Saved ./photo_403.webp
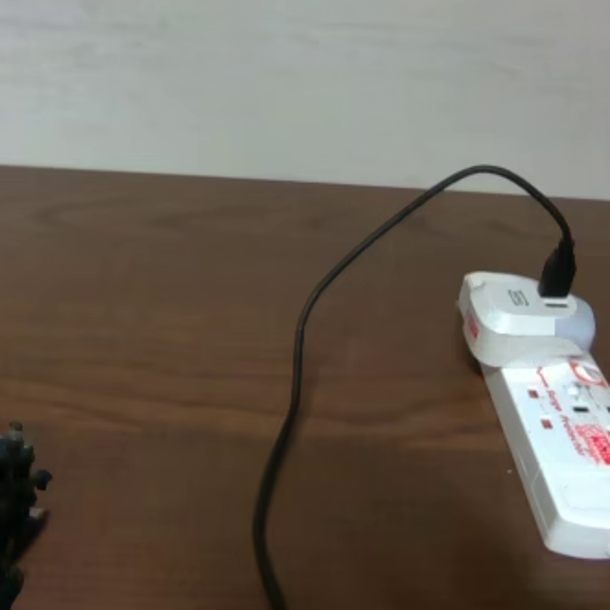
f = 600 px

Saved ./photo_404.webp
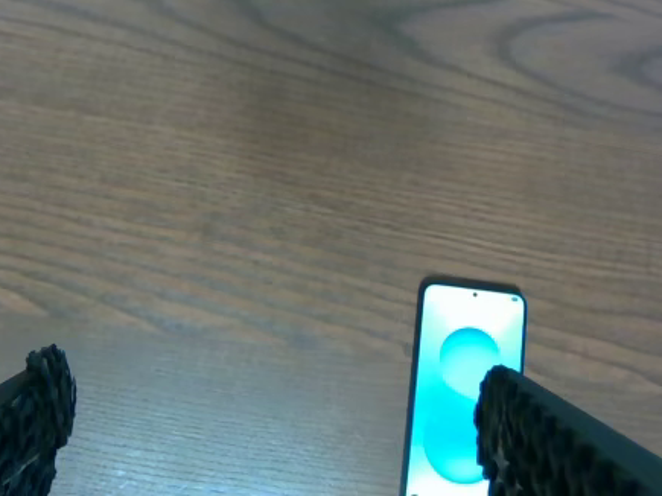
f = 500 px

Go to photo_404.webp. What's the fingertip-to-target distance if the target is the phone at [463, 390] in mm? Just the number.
285
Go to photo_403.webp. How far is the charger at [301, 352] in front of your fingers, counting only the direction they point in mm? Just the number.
257
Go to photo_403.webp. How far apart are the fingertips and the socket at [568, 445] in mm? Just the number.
238
